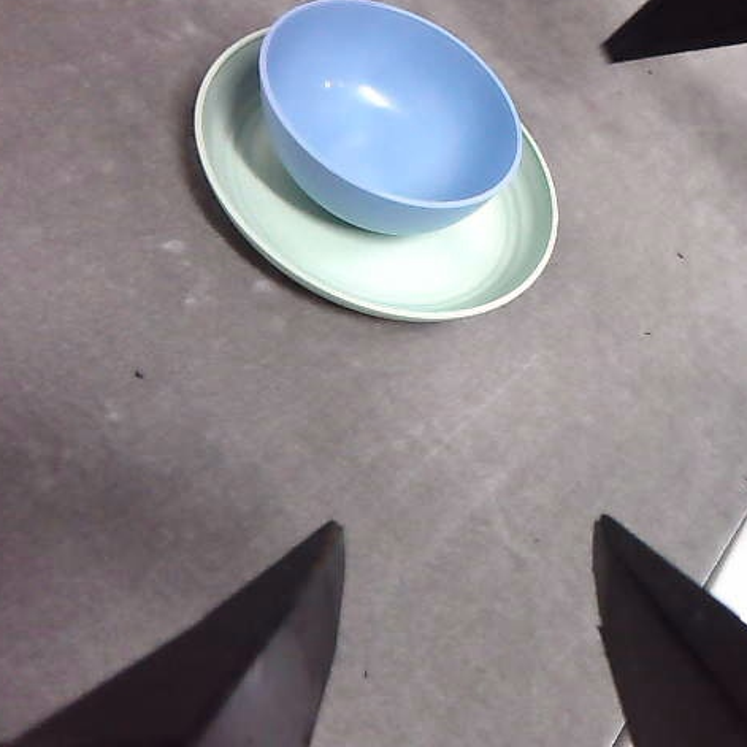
The TCP must translate sideways to align with the blue bowl at (390, 121), by 1.9in to the left.
Looking down the gripper's axis, the fingertips are behind the green plate at (462, 270) by 11.3in.
In the wrist view, the vertical jog that puts the tool tip in line with the blue bowl at (390, 121) is 2.3in up.
